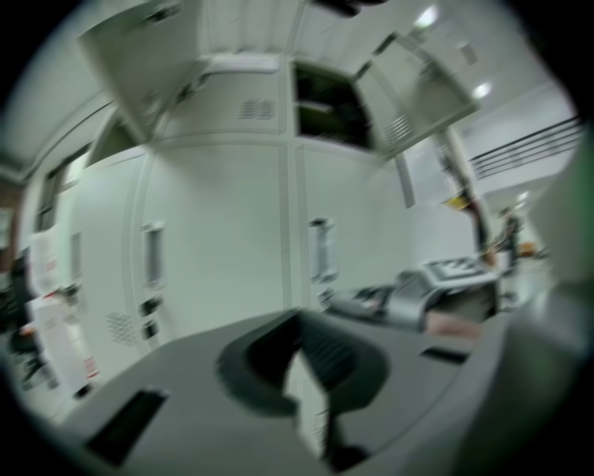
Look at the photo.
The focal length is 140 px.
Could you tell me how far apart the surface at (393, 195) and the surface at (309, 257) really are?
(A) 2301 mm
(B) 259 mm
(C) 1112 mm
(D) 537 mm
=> B
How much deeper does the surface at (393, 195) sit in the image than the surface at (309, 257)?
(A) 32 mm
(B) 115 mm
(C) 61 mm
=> C
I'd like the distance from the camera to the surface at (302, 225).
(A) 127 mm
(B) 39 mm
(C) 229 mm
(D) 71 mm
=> C
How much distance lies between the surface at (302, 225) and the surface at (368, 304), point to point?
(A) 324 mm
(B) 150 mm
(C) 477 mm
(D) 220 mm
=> B
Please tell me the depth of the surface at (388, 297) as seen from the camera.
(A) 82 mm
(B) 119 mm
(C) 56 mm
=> B
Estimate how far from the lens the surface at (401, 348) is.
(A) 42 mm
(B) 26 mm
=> A
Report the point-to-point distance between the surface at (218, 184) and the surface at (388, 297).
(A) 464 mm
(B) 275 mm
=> B
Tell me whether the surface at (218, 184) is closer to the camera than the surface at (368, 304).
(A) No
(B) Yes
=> A
